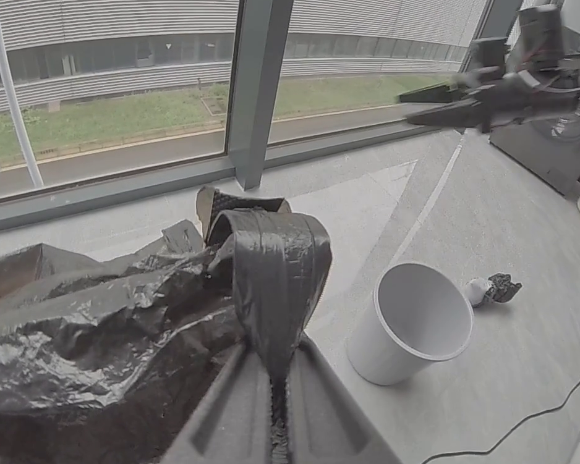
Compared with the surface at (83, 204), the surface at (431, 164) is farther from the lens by 0.63 metres.
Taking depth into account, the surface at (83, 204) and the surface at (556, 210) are 2.17 metres apart.
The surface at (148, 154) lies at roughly 0.96 metres from the camera.
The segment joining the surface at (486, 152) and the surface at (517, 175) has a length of 0.24 metres.
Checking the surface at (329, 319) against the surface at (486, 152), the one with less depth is the surface at (329, 319).
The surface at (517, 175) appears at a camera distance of 1.65 metres.
